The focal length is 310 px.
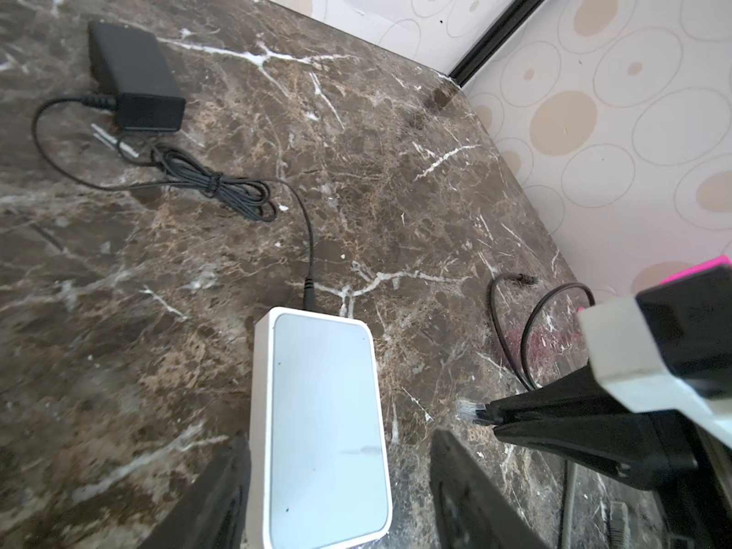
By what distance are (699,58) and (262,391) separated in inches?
28.79

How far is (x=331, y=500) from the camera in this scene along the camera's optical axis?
0.143 meters

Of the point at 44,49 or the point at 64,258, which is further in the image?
the point at 44,49

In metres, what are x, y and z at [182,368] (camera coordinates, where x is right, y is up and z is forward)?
(-0.090, -0.043, 0.142)

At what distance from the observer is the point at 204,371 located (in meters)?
0.148

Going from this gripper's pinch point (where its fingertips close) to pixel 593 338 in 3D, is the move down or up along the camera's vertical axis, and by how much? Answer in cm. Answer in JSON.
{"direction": "up", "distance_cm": 2.8}

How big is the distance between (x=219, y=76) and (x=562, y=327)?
19.58 inches

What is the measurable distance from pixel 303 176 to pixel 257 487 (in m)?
0.200

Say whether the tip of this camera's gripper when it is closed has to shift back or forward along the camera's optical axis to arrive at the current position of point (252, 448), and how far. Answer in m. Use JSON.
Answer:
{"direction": "forward", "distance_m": 0.049}

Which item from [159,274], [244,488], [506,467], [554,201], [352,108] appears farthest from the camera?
[554,201]

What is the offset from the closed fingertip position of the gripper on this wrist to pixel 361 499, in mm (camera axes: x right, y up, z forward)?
(6, -53, 59)

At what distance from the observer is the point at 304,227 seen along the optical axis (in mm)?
227

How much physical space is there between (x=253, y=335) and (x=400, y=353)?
115mm

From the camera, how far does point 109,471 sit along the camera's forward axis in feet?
0.369

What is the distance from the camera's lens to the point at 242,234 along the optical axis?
19.2 centimetres

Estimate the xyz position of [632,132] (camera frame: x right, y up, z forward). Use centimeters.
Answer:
(44.3, 22.3, 55.7)

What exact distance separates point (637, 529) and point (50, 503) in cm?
51.0

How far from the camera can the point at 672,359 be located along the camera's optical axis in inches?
4.18

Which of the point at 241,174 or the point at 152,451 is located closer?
the point at 152,451

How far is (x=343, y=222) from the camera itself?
0.257m

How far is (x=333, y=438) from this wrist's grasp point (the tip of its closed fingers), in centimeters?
6.8

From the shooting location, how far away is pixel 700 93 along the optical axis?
50.3 centimetres

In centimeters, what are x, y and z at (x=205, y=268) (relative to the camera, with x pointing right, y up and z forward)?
(-9.3, 0.3, 16.8)

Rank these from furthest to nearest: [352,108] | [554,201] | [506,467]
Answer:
[554,201], [352,108], [506,467]

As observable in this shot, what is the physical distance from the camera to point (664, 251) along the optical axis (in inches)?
22.21

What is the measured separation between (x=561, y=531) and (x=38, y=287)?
39.1cm

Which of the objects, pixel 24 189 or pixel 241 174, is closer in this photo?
pixel 24 189
